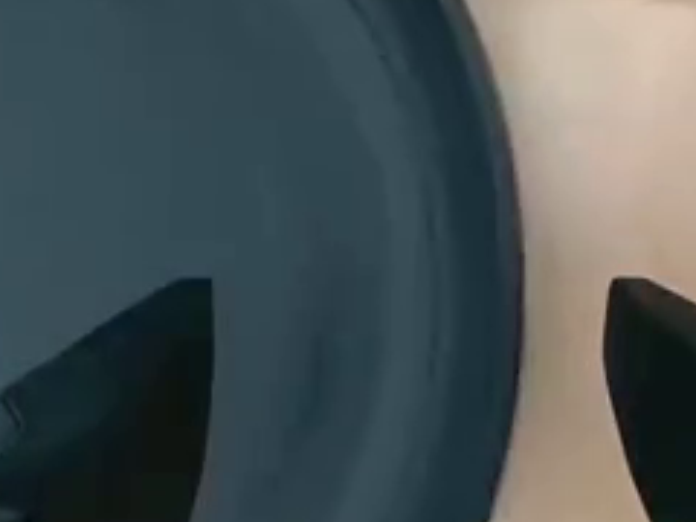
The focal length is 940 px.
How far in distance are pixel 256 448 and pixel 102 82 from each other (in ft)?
0.227

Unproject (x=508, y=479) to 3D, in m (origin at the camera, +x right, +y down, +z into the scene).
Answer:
(0.025, 0.034, 0.151)

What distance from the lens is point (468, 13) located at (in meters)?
0.143

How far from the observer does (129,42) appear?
0.539 ft

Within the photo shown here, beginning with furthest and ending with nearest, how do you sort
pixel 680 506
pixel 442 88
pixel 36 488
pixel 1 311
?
pixel 1 311
pixel 442 88
pixel 680 506
pixel 36 488

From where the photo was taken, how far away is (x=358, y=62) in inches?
6.02

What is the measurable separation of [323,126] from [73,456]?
9.8 cm

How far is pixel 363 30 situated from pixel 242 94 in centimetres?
2.4

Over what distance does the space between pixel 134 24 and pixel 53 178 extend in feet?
0.103

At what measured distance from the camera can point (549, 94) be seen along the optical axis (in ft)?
0.498

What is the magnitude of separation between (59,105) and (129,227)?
0.086ft

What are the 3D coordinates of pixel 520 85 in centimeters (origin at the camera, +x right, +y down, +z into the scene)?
(2.8, -2.9, 15.3)

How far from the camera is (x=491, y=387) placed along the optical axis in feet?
0.467

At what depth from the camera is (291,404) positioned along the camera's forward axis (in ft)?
0.511

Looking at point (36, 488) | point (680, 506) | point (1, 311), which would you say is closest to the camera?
point (36, 488)

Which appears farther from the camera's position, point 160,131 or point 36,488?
point 160,131

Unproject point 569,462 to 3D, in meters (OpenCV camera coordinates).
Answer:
(0.034, 0.031, 0.148)

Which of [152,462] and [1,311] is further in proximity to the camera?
[1,311]

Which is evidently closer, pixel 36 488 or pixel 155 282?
pixel 36 488

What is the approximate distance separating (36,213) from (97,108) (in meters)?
0.022

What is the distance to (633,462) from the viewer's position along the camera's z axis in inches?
4.27

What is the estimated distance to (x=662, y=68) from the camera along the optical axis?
14.8 cm

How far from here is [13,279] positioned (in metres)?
0.169
